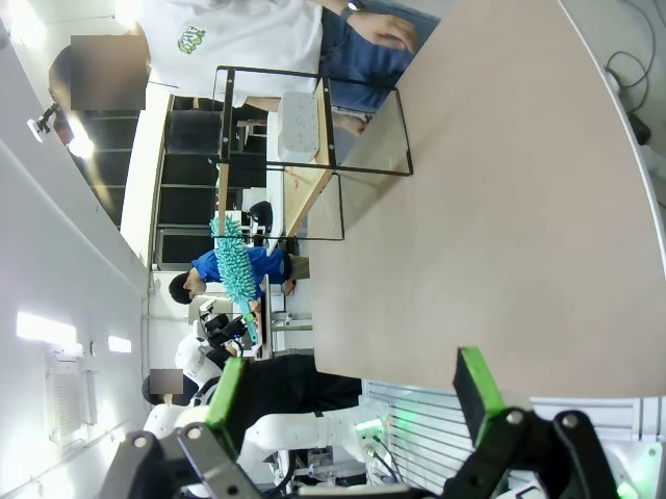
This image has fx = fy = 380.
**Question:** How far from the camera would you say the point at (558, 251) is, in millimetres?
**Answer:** 353 mm

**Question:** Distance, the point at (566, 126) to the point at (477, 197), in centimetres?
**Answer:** 18 cm

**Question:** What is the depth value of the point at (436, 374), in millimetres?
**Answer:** 581 mm

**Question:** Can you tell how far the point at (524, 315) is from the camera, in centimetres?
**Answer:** 40 cm

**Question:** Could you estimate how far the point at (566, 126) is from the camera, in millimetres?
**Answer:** 330 mm

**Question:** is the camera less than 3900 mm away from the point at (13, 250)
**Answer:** Yes

